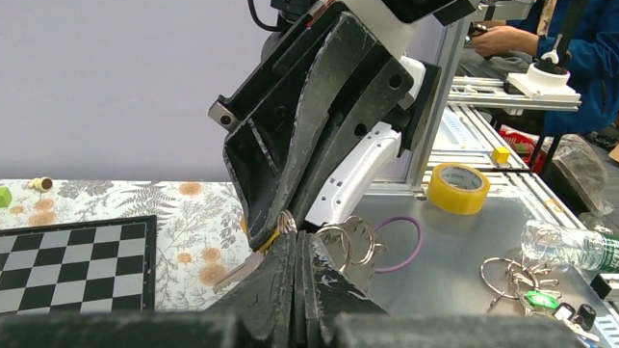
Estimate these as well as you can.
Prompt: To carry the bottle seen at (590, 249) over to the tape roll, should the arm head toward the left side of the frame?
Response: yes

Prompt: If the bottle seen at (590, 249) slides left in the image, does the sideways gap between it and the tape roll get smaller?
Response: yes

